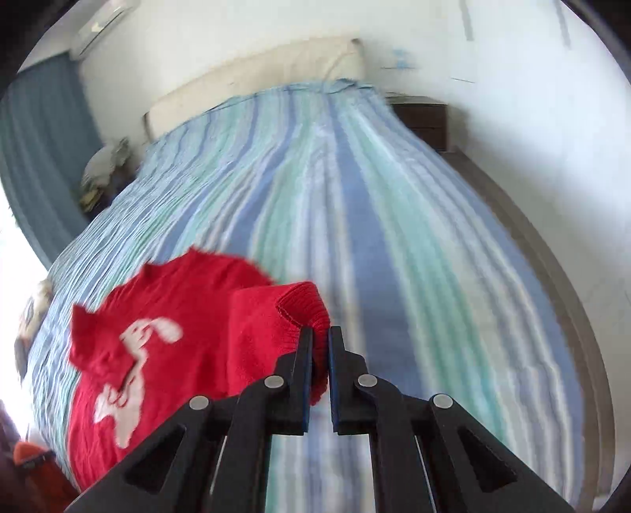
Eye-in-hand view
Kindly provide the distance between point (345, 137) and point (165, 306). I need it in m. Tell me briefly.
Around 0.654 metres, point to point.
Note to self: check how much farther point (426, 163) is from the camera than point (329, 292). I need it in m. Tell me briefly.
Roughly 0.147 metres farther from the camera.
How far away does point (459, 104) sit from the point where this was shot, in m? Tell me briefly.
That's 1.158 metres.
